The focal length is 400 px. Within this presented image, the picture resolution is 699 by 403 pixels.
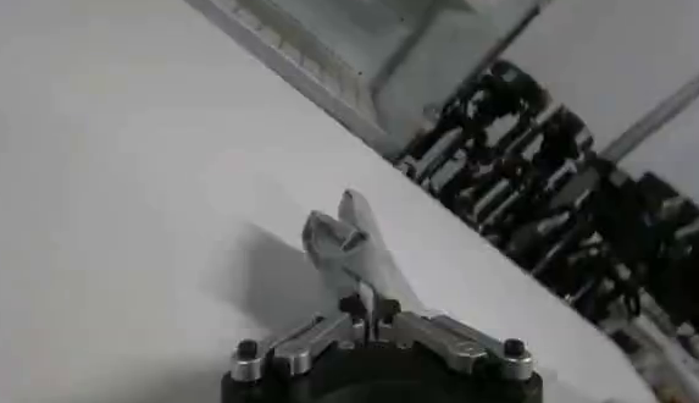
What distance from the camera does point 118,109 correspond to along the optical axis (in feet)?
0.895

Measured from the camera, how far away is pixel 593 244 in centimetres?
137.7

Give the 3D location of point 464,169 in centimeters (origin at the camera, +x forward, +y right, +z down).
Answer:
(105.4, 29.8, -8.4)

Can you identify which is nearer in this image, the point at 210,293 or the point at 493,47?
the point at 210,293

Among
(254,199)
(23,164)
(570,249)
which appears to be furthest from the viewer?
(570,249)

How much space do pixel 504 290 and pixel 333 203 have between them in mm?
308

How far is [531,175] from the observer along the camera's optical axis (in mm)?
1224

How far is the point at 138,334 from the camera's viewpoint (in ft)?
0.631

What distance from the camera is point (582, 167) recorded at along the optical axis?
1.440 m

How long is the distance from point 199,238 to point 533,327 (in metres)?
0.469

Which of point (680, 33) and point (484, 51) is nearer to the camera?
point (484, 51)

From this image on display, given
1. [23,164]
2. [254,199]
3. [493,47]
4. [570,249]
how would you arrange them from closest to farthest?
[23,164] → [254,199] → [493,47] → [570,249]

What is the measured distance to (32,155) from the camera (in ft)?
0.663

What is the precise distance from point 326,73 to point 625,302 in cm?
122.0

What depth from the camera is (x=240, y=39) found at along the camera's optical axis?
0.829 metres

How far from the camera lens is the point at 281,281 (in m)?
0.274

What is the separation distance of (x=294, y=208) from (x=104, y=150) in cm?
15.1

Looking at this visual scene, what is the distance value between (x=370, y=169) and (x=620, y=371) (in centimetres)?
55.5

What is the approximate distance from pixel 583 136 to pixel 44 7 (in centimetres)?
129.3

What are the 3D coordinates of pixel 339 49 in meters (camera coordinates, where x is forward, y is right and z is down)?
(1.232, -0.030, -0.462)

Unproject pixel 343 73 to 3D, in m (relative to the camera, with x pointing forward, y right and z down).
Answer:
(1.156, -0.018, -0.364)

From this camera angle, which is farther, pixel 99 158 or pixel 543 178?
pixel 543 178

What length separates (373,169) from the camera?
1.790 ft
